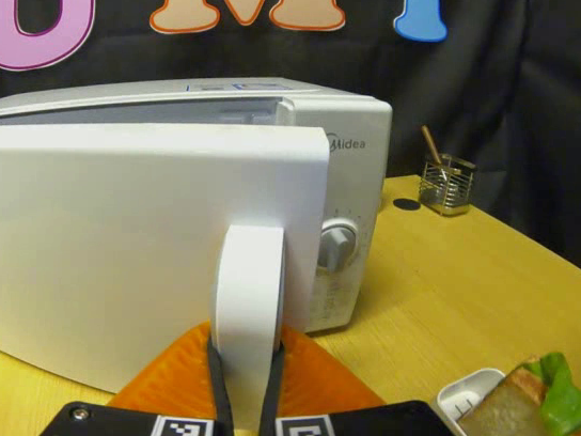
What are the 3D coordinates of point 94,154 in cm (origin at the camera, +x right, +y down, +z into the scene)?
(-7.4, -2.6, 11.2)

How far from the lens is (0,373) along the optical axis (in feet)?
0.694

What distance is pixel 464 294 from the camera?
39.6 centimetres

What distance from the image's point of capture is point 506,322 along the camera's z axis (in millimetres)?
341

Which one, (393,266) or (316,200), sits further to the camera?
(393,266)

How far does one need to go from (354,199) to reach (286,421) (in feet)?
0.627

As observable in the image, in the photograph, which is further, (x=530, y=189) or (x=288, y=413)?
(x=530, y=189)

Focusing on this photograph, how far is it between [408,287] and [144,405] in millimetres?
383

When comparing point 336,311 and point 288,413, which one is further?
point 336,311

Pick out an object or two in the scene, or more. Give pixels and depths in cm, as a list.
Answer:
- stick (432, 146): 59.9 cm
- white microwave (354, 151): 22.3 cm

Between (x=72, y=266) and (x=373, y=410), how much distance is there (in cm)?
14.3

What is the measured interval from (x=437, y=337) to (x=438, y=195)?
346 millimetres

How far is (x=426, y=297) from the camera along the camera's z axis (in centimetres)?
39.2

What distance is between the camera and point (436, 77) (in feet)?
2.089

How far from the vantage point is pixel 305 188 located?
12.3cm

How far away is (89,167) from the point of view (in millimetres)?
113

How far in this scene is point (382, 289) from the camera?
40.8 centimetres

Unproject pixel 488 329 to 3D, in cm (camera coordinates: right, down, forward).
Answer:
(23.6, 15.3, 33.3)
